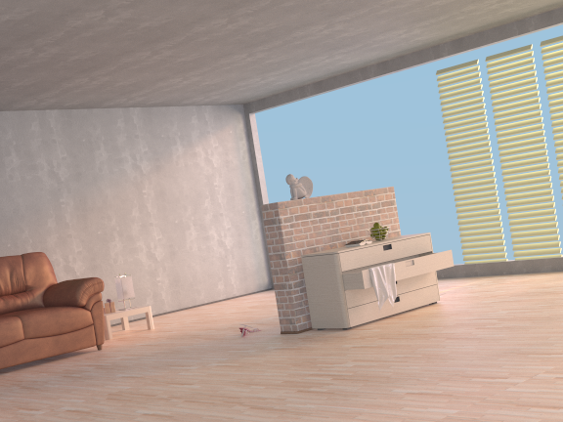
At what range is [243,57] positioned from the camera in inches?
324

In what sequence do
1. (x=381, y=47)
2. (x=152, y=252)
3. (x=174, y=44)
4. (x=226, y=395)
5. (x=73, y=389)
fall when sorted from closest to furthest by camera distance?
(x=226, y=395) < (x=73, y=389) < (x=174, y=44) < (x=381, y=47) < (x=152, y=252)

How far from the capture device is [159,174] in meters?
10.6

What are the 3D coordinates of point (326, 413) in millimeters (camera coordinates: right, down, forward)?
(211, 946, 4005)

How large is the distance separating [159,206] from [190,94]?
4.68 feet

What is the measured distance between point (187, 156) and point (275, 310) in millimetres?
2802

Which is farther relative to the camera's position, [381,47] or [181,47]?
[381,47]

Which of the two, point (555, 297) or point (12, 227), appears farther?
point (12, 227)

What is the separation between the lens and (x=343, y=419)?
12.6ft

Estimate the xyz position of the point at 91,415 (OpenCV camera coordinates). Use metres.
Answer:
(-1.06, 1.15, 4.90)

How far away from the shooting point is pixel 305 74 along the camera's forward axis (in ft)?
32.1

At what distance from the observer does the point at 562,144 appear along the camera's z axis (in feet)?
26.7

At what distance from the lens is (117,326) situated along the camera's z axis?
9.78 meters

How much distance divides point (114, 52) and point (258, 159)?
14.5 ft

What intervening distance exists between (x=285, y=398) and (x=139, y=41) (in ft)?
11.7

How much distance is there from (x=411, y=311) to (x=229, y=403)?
113 inches

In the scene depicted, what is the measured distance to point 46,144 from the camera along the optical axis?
965cm

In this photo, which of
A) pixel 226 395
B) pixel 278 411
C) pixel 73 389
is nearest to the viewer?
pixel 278 411

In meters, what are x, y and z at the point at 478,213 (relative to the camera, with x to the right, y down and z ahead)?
(2.06, 0.02, 8.96)

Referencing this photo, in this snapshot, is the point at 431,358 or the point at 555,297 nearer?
the point at 431,358

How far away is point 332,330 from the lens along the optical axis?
6.72m

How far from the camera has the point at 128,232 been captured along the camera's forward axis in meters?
10.2

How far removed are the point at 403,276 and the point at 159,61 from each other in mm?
2962
